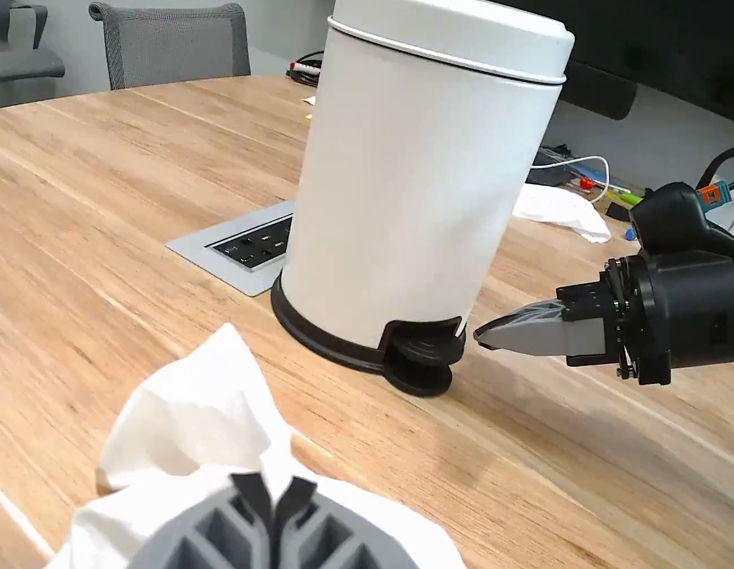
checking depth order, the spot at (x=531, y=430) or the spot at (x=37, y=117) nearer the camera? Reply in plain English. -> Of the spot at (x=531, y=430) and the spot at (x=37, y=117), the lower depth value goes to the spot at (x=531, y=430).
Which is more close to camera, the spot at (x=220, y=266) or the spot at (x=280, y=224)? Reply in plain English. -> Of the spot at (x=220, y=266) and the spot at (x=280, y=224), nearest the camera position is the spot at (x=220, y=266).
What's the depth to the spot at (x=553, y=516)? Reply in plain English. -> The spot at (x=553, y=516) appears at a camera distance of 363mm.
what's the real distance the spot at (x=403, y=417) to the spot at (x=531, y=430)
Reply in plain English. -> The straight-line distance between the spot at (x=403, y=417) and the spot at (x=531, y=430) is 104mm.
does the spot at (x=403, y=417) sit further than 800mm away from the lens
True or false? -> false
